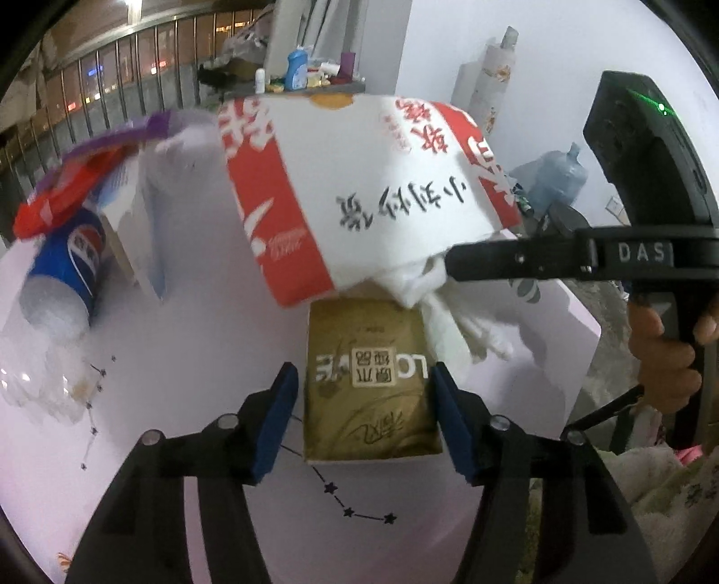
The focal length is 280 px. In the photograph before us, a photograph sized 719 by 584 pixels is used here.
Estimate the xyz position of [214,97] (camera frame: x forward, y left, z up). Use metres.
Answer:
(1.582, 1.205, 1.691)

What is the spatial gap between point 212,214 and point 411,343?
20.8 cm

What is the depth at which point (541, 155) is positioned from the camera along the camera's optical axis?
1215mm

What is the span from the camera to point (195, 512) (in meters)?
0.089

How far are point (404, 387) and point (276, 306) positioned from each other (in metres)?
0.096

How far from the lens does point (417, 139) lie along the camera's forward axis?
0.481 feet

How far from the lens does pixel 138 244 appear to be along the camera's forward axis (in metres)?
0.135

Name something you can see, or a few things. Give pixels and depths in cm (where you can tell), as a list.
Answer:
- flat gold paper packet (366, 382): 11.0 cm
- clear lid (46, 370)
- pale pink tabletop (189, 342): 14.4 cm

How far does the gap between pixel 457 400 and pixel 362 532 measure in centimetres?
8.1

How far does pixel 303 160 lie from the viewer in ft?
0.433

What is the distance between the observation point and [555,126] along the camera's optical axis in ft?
3.405

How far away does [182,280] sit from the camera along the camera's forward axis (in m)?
0.170

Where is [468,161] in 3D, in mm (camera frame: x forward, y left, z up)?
(154, -71, 92)

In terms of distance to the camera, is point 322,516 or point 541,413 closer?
point 322,516

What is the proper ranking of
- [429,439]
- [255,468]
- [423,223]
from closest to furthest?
[255,468] → [429,439] → [423,223]

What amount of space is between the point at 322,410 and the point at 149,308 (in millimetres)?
147

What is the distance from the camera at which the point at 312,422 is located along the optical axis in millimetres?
101

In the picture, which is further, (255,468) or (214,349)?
(214,349)
